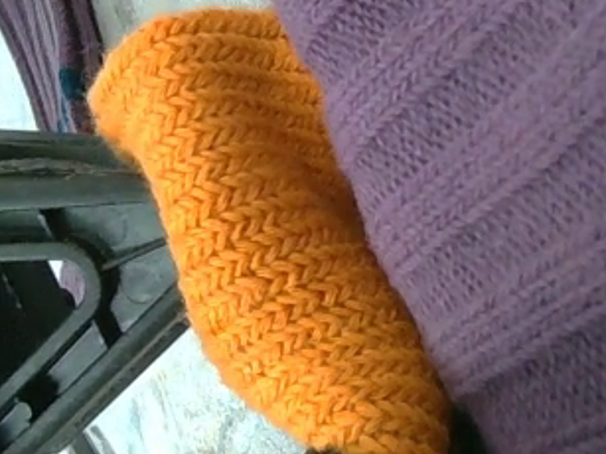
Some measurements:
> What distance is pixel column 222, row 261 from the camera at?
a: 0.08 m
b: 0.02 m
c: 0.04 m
a
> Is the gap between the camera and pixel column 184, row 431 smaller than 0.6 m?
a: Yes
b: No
a
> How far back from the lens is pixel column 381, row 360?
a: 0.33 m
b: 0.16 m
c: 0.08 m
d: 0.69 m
c
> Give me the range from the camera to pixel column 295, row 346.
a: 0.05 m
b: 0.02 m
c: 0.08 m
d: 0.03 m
c
